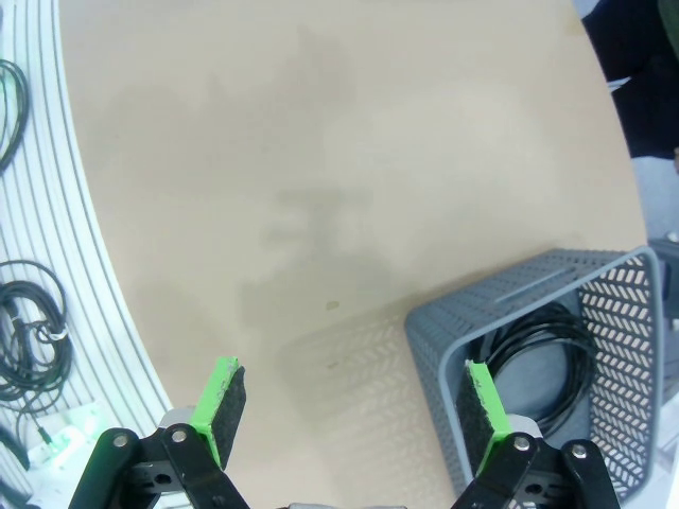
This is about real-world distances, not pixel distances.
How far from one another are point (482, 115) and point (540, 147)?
0.075 metres

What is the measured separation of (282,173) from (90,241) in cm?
31.4

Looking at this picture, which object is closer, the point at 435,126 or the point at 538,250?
the point at 435,126

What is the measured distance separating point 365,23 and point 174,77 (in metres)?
0.191

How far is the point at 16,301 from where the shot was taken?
1.427ft

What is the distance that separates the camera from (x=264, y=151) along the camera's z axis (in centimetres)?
33.0

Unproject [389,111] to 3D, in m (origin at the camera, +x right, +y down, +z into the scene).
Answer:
(0.042, -0.139, 0.338)

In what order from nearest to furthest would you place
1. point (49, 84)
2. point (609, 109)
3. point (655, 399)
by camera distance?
point (655, 399) → point (609, 109) → point (49, 84)

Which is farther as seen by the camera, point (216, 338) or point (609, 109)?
point (609, 109)

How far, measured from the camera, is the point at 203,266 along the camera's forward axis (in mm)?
334

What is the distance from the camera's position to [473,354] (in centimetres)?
33.8

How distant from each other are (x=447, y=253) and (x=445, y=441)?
18.8cm

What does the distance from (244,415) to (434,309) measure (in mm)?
210

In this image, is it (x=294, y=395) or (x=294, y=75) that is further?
(x=294, y=395)

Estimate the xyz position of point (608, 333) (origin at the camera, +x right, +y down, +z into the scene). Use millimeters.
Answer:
(282, 77, 340)

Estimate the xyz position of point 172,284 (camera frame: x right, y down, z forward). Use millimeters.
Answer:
(-158, 21, 332)

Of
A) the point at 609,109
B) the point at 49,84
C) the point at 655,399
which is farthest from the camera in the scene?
the point at 49,84

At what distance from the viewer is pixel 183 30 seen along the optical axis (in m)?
0.308

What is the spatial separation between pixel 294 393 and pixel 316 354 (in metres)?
0.046

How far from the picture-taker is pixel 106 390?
18.35 inches

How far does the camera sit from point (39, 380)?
17.24 inches

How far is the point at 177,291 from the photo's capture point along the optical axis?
1.093 feet

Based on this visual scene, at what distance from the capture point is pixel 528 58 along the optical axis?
1.139 feet
